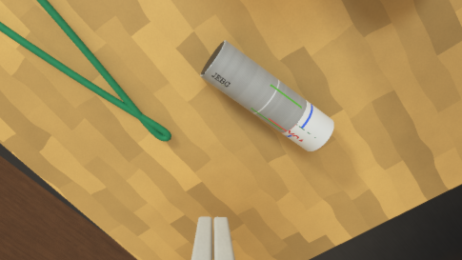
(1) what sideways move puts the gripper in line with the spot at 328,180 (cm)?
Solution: right 7
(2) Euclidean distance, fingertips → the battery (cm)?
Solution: 7
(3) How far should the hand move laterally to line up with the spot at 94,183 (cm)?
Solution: left 7
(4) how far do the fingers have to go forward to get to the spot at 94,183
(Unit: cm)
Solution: 7
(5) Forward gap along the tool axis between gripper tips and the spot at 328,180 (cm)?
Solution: 7
